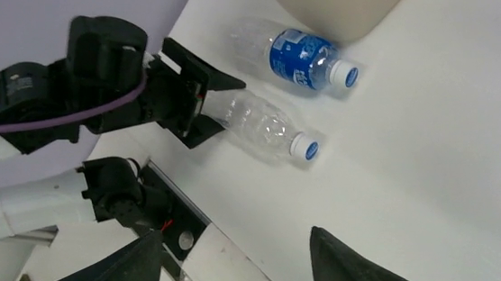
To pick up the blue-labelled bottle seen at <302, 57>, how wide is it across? Probably around 6.2 cm.
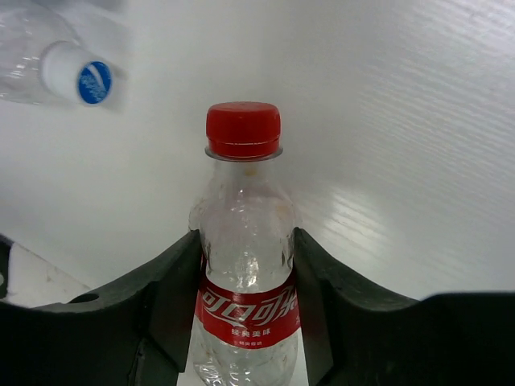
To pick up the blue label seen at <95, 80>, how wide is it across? Probably around 2.0 cm.
